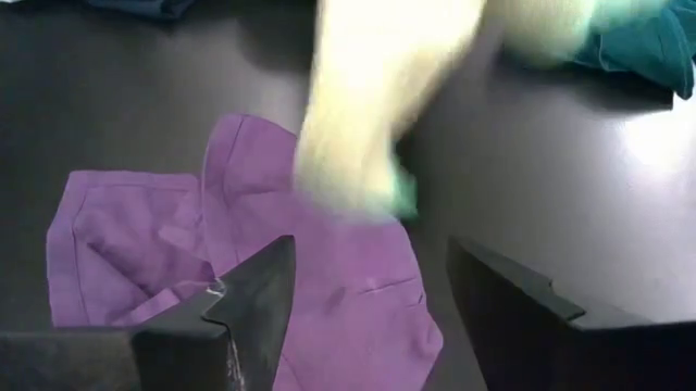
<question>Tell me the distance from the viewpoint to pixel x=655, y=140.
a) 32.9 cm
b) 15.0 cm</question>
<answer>a)</answer>
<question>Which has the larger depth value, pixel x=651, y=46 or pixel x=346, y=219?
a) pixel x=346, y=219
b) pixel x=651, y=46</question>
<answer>b)</answer>
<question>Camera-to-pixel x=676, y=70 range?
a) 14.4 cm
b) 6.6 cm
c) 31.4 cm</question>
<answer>c)</answer>
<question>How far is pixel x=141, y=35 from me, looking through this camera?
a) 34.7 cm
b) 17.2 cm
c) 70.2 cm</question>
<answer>a)</answer>
